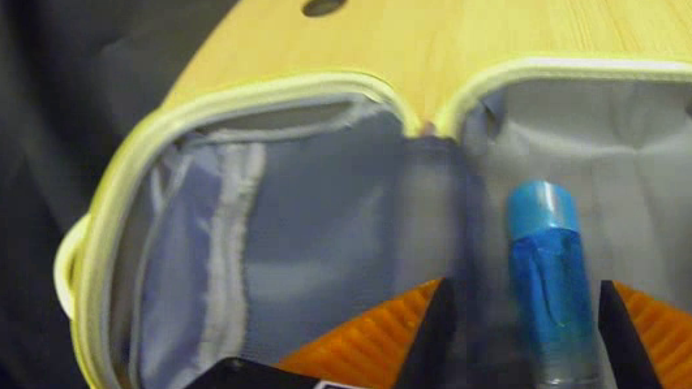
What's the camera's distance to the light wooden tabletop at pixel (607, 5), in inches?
Approximately 13 in.

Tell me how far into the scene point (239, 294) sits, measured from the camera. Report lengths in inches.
Approximately 11 in.

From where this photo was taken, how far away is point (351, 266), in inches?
Approximately 11 in.

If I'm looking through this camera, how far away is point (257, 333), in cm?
Approximately 27 cm.

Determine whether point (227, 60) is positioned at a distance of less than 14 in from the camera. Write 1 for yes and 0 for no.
0

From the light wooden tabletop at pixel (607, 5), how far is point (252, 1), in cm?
Approximately 49 cm.

